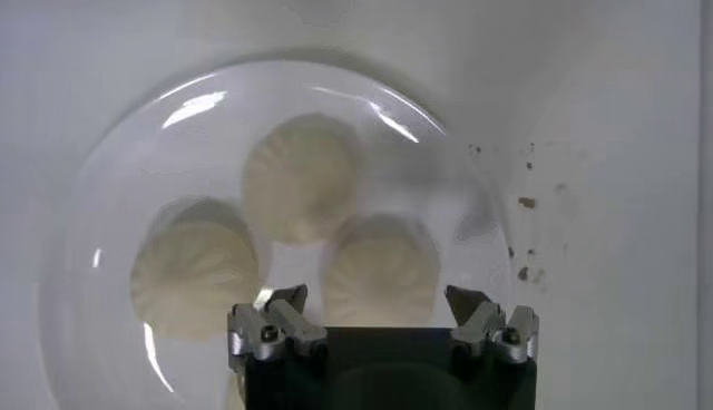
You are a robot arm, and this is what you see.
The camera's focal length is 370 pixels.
Estimate, in the real 3D scene, the distance from the plate seen at (x=111, y=178) to pixel (x=321, y=381). (Unit: cm) No need to be exact.
=> 21
Distance between pixel (x=477, y=218) and pixel (x=291, y=175) please
(Unit: cm) No need to be exact.
=> 14
What distance separates the plate seen at (x=111, y=178) from the camera, in cm? No need to be exact.
=> 25
